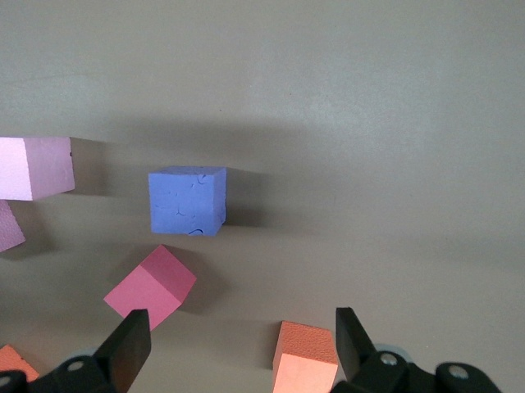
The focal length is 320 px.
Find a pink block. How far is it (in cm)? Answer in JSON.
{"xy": [159, 284], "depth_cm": 31.9}
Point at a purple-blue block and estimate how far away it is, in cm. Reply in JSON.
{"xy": [186, 194], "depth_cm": 29.6}
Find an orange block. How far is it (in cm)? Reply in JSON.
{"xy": [305, 360], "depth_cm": 32.7}
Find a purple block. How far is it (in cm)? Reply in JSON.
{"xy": [11, 237], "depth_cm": 36.4}
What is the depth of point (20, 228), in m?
0.378
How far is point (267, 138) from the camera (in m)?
0.338
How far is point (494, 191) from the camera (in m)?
0.336
